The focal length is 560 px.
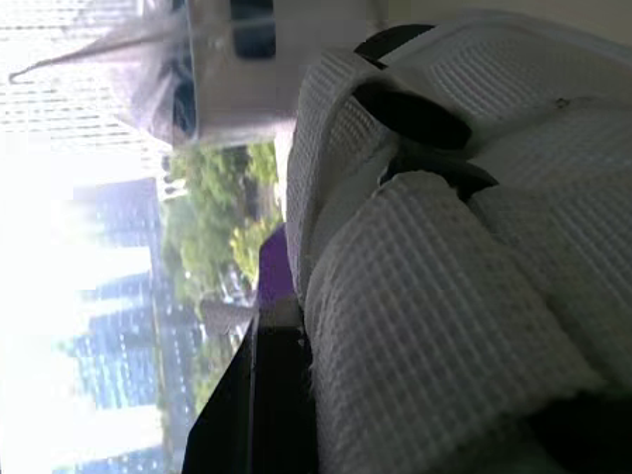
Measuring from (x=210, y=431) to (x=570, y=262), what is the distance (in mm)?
47

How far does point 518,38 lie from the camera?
0.112 m

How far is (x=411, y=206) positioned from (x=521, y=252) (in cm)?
1.4

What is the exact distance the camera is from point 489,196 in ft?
0.245

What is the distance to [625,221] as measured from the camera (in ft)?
0.227

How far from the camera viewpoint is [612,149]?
3.21 inches

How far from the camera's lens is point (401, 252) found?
0.202 feet

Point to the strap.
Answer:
(458,336)

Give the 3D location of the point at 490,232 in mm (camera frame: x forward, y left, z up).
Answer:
(68, -21, 0)

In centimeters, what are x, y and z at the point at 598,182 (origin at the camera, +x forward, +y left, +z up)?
(7.5, -3.7, 0.7)

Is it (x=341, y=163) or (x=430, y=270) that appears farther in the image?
(x=341, y=163)

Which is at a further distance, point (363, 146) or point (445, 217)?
point (363, 146)

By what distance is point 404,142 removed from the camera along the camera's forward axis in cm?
9.0

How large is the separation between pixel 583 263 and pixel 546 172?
1.8cm

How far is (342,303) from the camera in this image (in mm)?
65

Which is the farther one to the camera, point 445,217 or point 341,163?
point 341,163

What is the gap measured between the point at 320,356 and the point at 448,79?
0.062 meters

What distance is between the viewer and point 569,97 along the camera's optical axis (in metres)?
0.095
